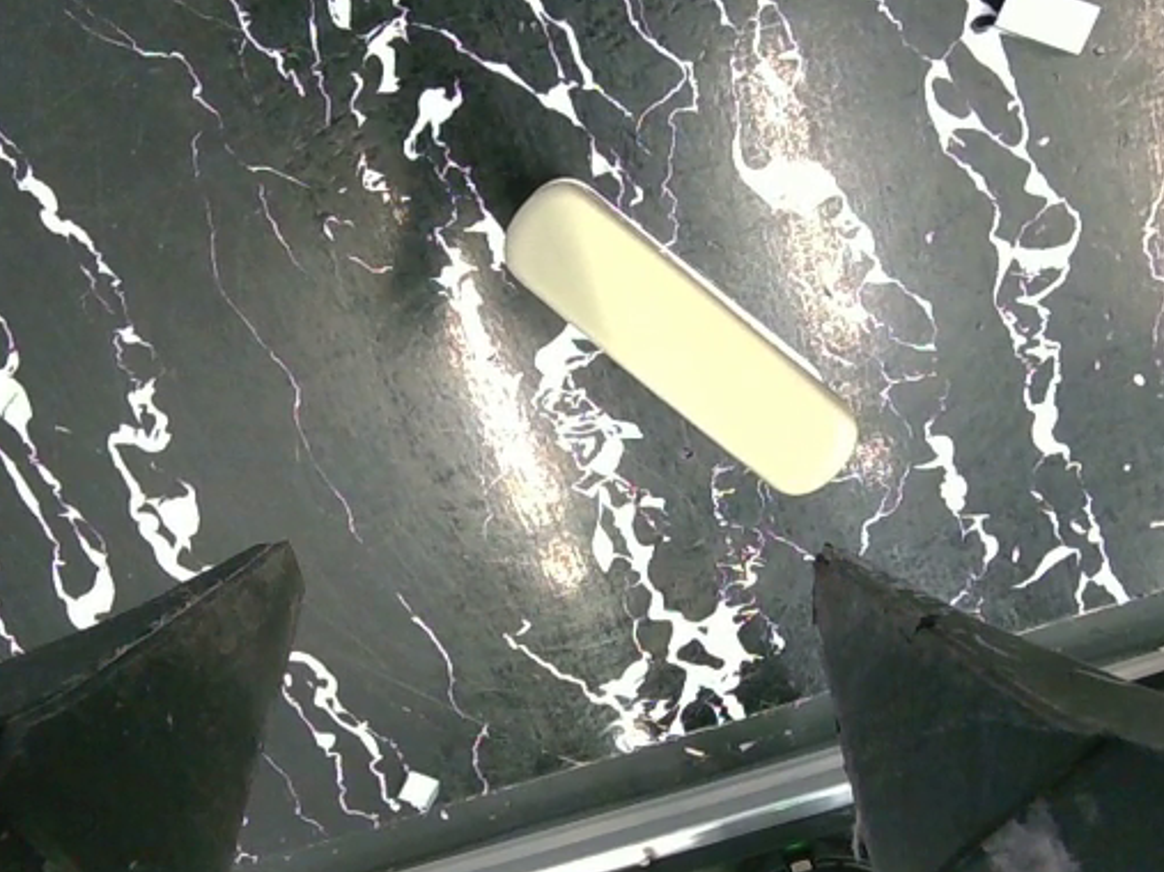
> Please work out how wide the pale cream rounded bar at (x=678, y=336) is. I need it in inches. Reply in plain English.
To fit around the pale cream rounded bar at (x=678, y=336), the fingers should spread 1 inch.
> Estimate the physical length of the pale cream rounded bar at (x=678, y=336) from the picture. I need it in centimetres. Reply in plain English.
The overall length of the pale cream rounded bar at (x=678, y=336) works out to 10 centimetres.
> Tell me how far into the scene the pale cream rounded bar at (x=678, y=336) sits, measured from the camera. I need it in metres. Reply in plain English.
From the viewpoint of this photo, the pale cream rounded bar at (x=678, y=336) is 0.22 metres away.
